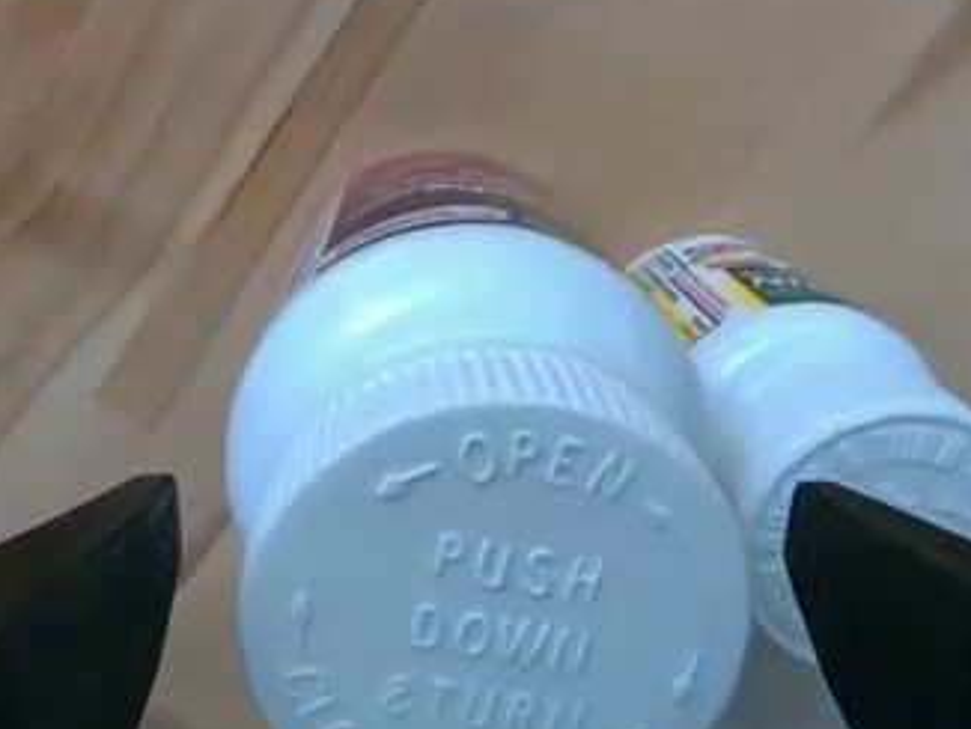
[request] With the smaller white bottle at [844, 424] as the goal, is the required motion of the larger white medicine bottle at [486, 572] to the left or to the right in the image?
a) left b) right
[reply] b)
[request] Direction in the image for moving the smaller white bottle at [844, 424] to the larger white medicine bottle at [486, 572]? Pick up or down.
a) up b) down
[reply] b)
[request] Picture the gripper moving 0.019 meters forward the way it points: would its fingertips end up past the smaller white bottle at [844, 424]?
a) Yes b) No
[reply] b)
